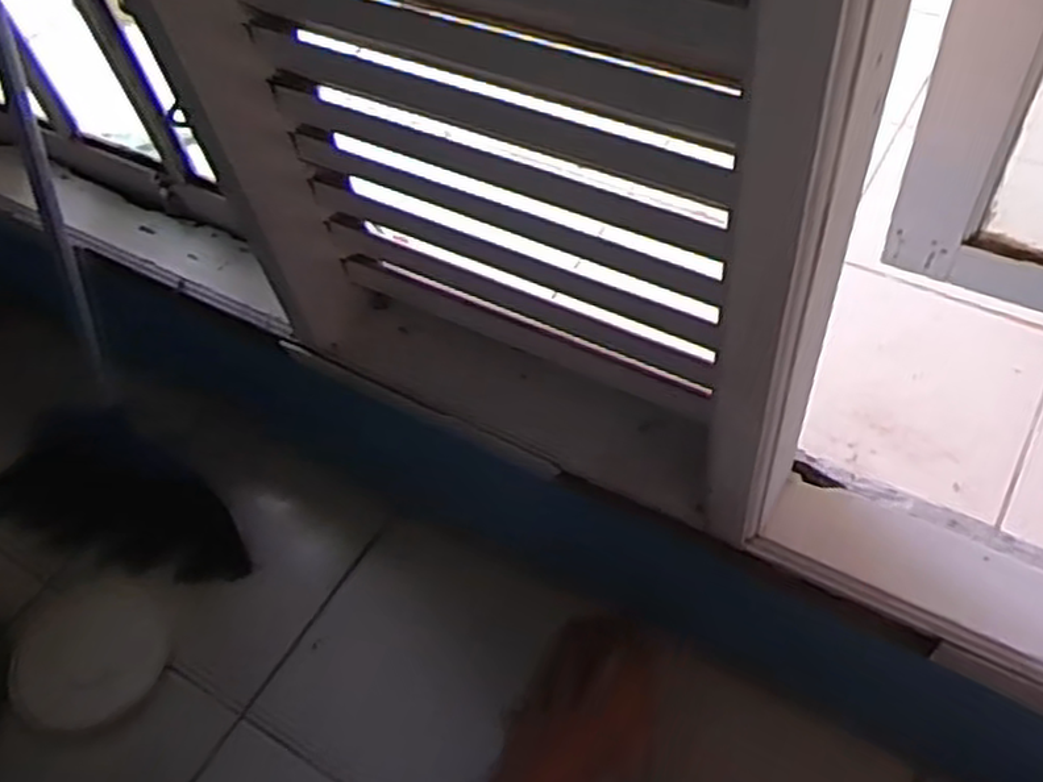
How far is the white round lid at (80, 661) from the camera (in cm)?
106.1
